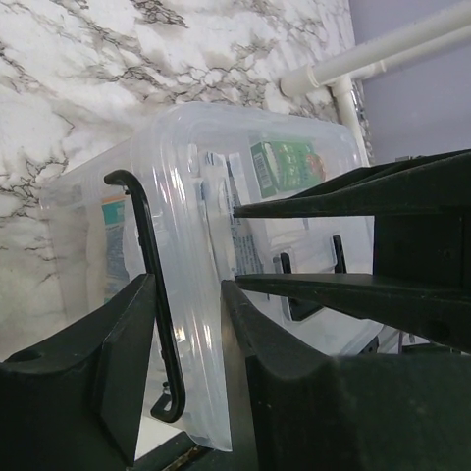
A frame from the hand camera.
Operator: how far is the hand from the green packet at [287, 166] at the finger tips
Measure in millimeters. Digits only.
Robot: 134
